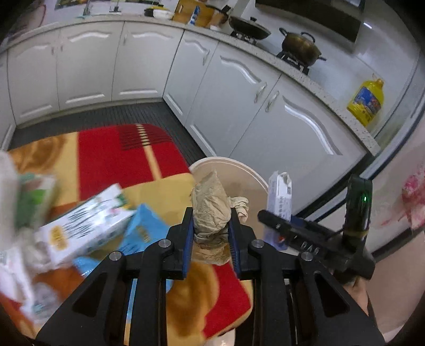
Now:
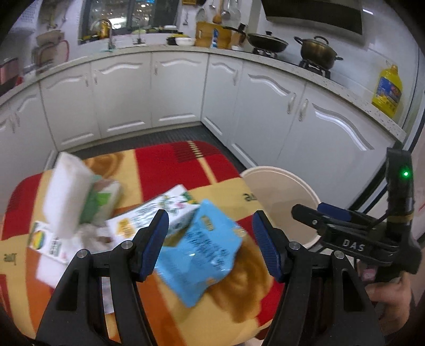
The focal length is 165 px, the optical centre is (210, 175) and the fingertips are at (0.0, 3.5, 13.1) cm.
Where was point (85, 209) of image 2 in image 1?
[19, 214]
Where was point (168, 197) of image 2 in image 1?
[101, 200]
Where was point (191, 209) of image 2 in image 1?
[125, 217]
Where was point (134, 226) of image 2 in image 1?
[65, 236]
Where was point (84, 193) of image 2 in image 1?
[14, 199]
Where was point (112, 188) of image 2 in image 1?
[48, 183]
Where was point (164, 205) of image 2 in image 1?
[96, 211]
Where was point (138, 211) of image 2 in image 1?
[70, 217]
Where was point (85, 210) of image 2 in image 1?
[20, 215]
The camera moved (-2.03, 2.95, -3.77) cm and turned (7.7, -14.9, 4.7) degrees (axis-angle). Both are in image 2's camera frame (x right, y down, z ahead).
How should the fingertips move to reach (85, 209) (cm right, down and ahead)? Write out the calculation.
Match in image 1: (19, 214)
Lens distortion: too large to triangulate
Depth by eye ≈ 15.6 cm
Right of the camera ≈ -15.4 cm
Down from the camera ≈ 4.2 cm
Offset = (right, down, depth) - fingertips = (-15.4, 4.2, 15.6) - (0.0, 3.5, 13.1) = (-15.4, 0.7, 2.5) cm
Between the fingers? no
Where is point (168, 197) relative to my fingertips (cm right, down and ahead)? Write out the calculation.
Match in image 1: (101, 200)
Lens distortion: too large to triangulate
Depth by eye ≈ 21.3 cm
Right of the camera ≈ -5.6 cm
Down from the camera ≈ 3.0 cm
Offset = (right, down, depth) - fingertips = (-5.6, 3.0, 21.3) - (0.0, 3.5, 13.1) = (-5.6, -0.5, 8.2) cm
Between the fingers? no
